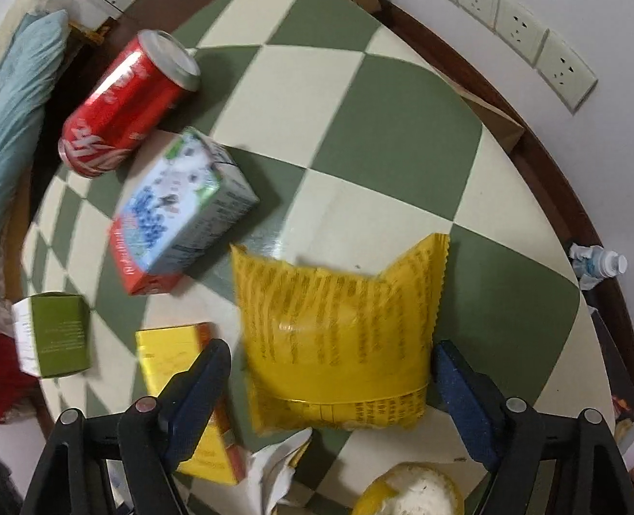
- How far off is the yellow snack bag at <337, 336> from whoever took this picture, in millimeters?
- The depth is 91 mm.
